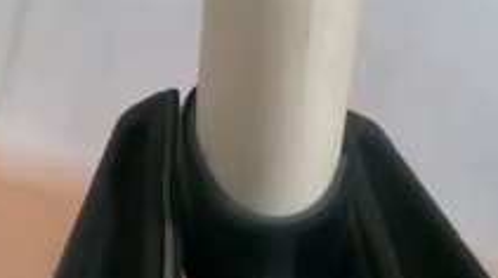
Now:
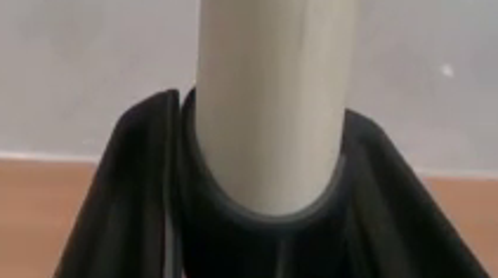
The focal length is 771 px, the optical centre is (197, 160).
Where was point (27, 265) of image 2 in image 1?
out of view
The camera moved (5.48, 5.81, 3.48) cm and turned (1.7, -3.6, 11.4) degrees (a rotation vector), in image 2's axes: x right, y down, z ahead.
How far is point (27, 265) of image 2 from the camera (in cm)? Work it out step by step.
Match in image 1: out of view, so can't triangulate
Estimated depth ≈ 58.9 cm
